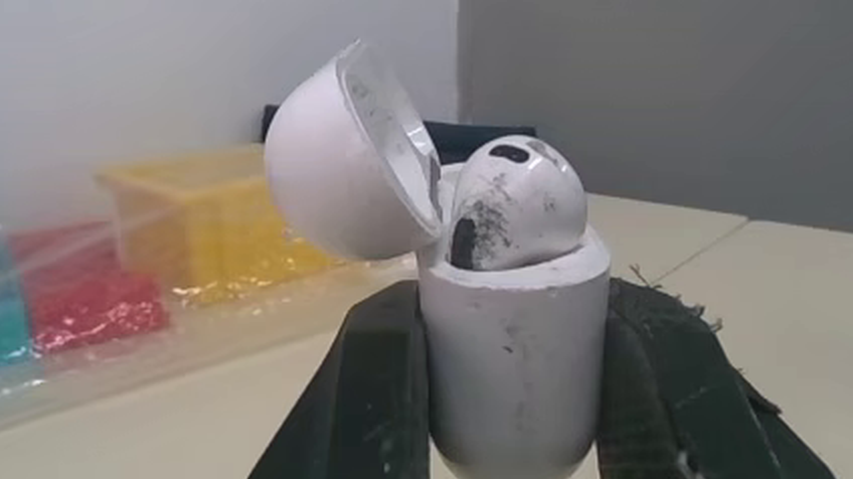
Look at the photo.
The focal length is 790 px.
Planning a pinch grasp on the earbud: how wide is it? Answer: 1.4 centimetres.
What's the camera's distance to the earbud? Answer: 7.8 centimetres.
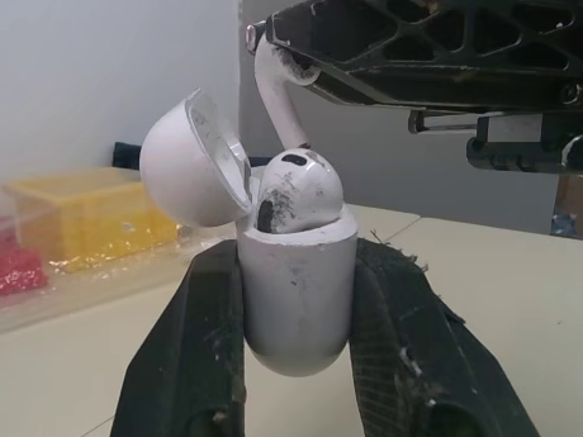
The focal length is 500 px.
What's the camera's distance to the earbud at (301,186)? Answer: 7.8 centimetres.
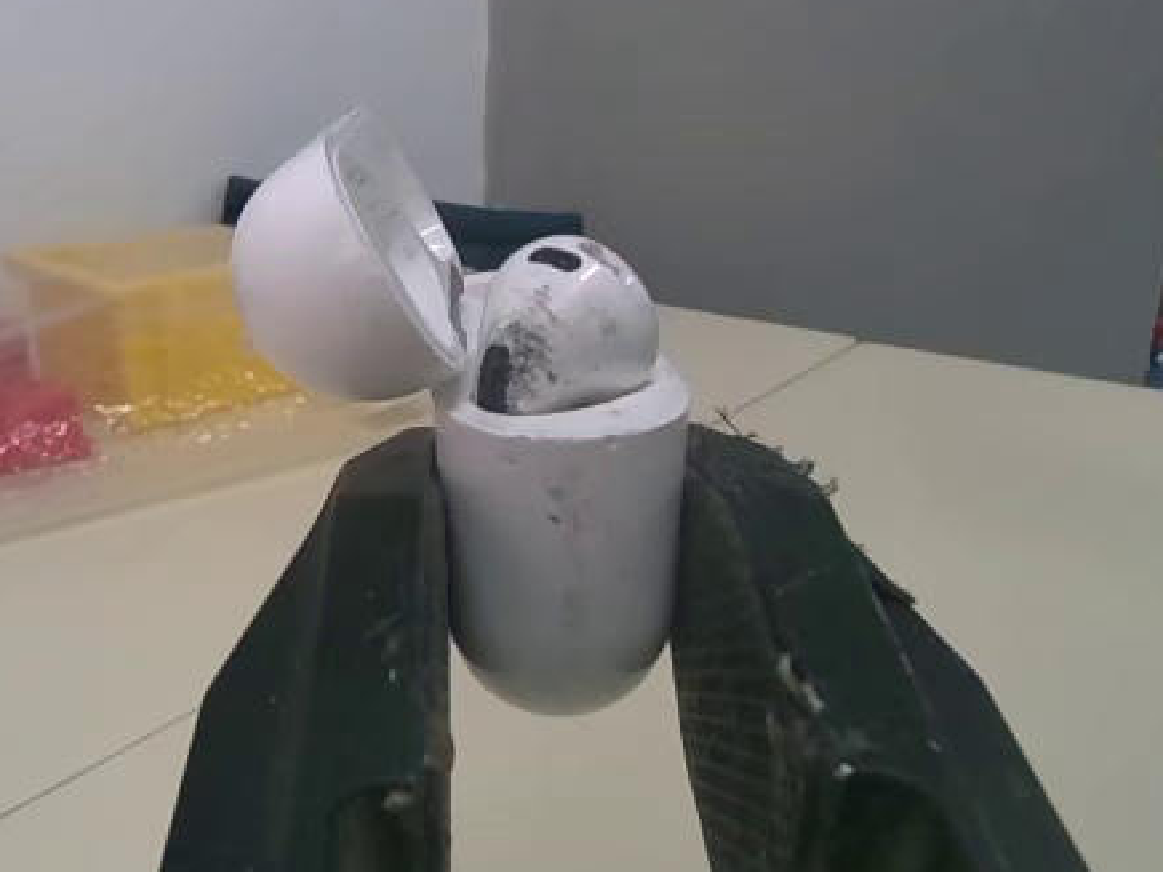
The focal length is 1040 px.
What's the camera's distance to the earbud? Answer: 7.7 centimetres.
